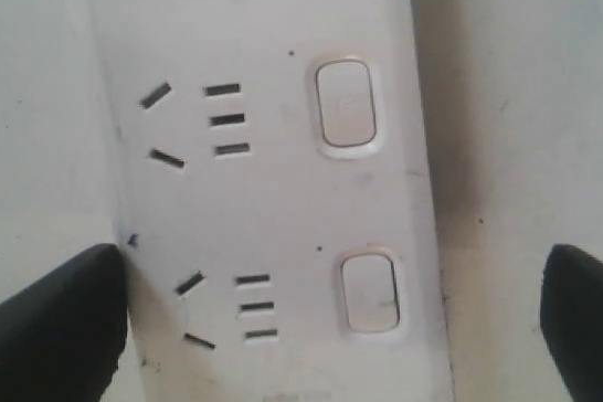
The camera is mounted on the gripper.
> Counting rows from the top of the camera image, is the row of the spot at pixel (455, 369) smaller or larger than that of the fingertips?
The row number is larger for the spot at pixel (455, 369).
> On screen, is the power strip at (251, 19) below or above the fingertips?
In the picture, the power strip at (251, 19) is above the fingertips.
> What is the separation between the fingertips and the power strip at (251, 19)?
I'd put it at 5.9cm.
